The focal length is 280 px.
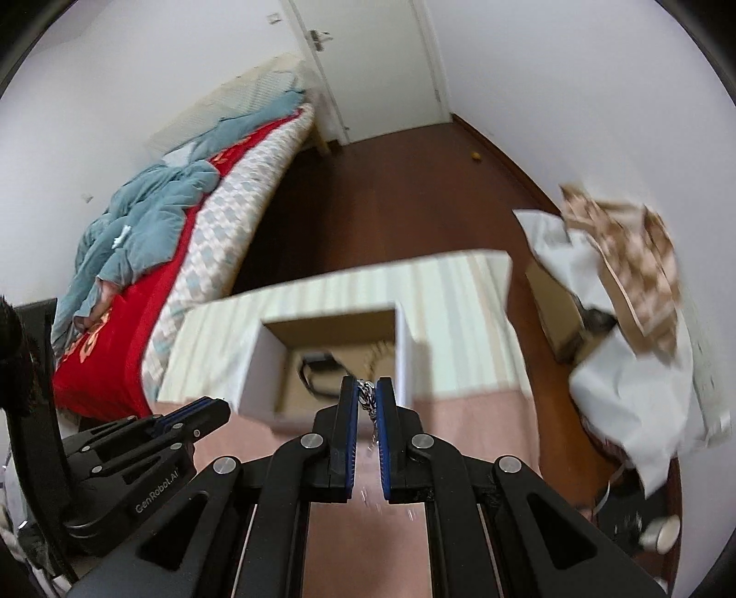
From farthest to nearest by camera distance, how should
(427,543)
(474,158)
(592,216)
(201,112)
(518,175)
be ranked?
(201,112), (474,158), (518,175), (592,216), (427,543)

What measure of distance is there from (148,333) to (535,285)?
96.5 centimetres

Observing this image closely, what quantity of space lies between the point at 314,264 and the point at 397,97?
160.0 centimetres

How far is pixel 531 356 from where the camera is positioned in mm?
703

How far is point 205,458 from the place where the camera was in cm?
31.6

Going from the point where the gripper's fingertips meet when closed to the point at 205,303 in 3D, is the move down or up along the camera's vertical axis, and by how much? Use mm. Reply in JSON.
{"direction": "up", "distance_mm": 54}

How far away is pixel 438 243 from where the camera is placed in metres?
1.067

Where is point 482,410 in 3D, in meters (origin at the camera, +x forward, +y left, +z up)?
(0.268, -0.123, -0.103)

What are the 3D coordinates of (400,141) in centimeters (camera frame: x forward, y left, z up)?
(180.0, -25.2, 125.3)

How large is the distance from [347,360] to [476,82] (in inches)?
66.39

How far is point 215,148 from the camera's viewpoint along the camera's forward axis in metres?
1.492

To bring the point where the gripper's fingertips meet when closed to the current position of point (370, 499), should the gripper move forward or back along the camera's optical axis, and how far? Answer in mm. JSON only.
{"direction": "forward", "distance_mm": 117}

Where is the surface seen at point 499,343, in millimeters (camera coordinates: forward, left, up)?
(305, -156, -37)

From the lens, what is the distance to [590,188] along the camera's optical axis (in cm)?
62.1

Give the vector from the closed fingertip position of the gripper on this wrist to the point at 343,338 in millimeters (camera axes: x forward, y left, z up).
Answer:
(221, 29, 4)

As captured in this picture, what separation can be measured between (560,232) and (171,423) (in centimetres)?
90.6

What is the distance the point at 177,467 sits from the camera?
3.82 inches

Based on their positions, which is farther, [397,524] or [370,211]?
[370,211]

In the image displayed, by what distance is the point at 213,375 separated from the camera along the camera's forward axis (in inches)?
15.22

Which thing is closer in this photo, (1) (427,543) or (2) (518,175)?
(1) (427,543)

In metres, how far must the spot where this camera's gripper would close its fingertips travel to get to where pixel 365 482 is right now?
0.191

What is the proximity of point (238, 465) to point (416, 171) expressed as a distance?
1.649m

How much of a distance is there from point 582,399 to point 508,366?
0.429 m

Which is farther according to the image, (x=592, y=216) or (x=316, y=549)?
(x=592, y=216)

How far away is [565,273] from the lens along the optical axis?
567 millimetres

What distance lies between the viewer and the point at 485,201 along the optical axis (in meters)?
1.148

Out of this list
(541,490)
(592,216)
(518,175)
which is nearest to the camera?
(541,490)
